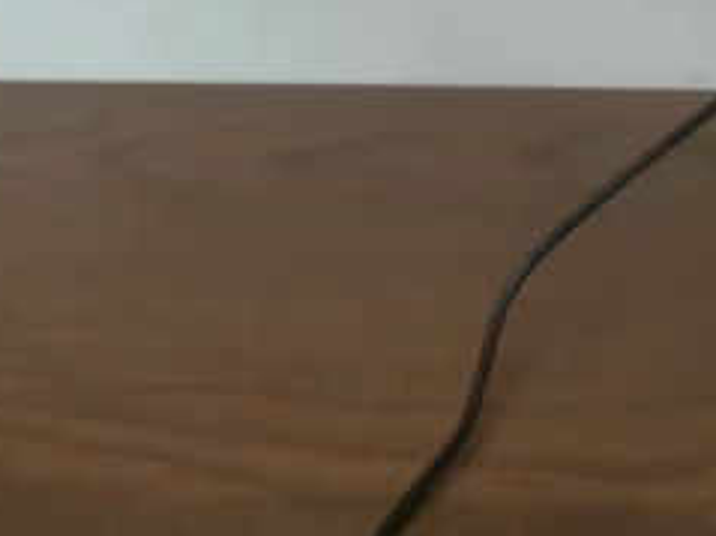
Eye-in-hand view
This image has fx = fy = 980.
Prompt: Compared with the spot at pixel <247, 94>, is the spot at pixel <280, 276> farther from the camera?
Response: no

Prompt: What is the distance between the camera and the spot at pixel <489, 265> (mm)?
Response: 437

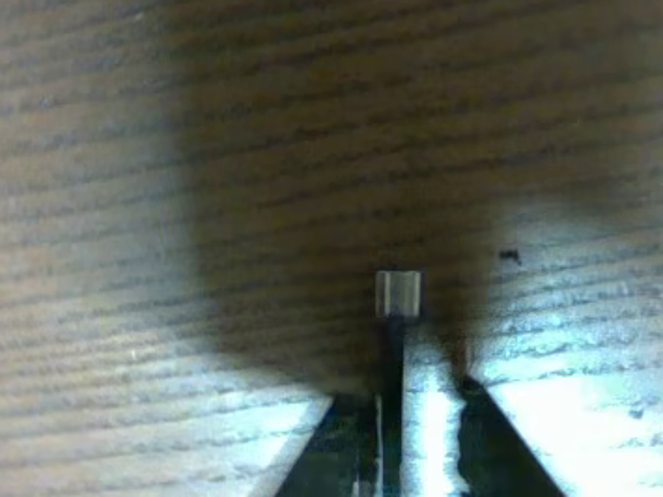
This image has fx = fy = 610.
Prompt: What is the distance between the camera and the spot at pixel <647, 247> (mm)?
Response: 87

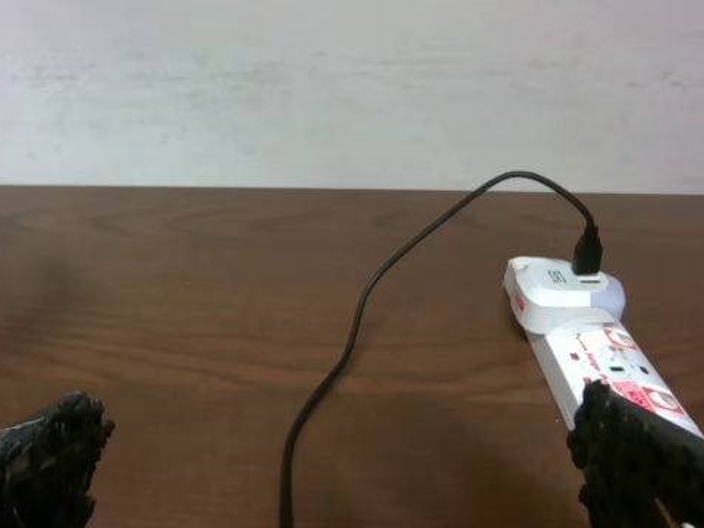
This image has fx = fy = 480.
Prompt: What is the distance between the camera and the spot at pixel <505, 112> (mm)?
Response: 568

